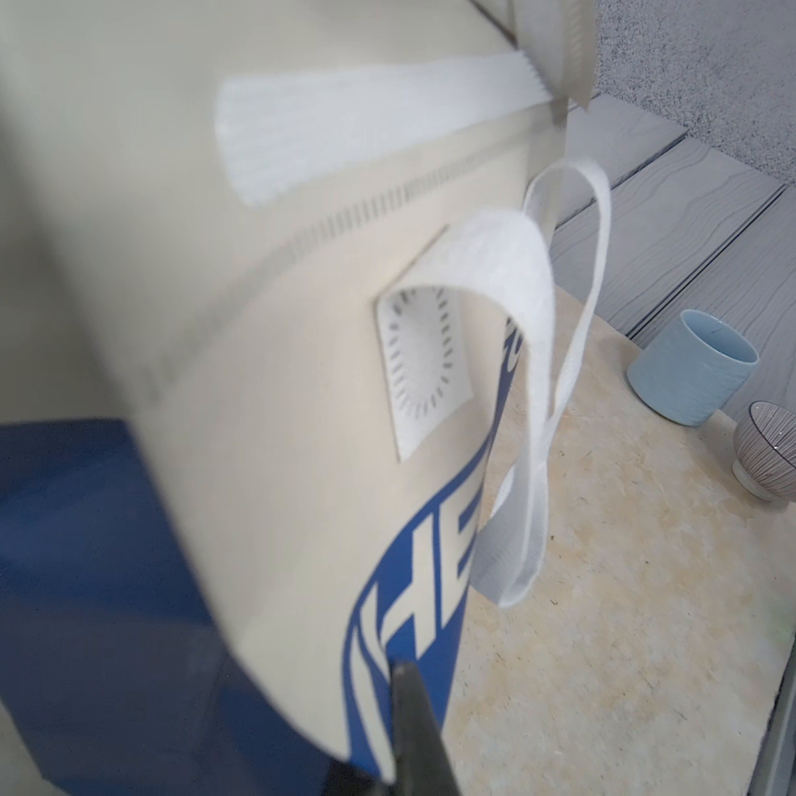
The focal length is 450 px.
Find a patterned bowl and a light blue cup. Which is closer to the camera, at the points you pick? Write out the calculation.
Patterned bowl: at (786, 471), depth ≈ 41.7 cm
Light blue cup: at (688, 371), depth ≈ 47.3 cm
Comparison: 41.7 < 47.3
Answer: patterned bowl
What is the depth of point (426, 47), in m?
0.06
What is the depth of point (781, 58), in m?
0.48
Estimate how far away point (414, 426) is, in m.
0.08
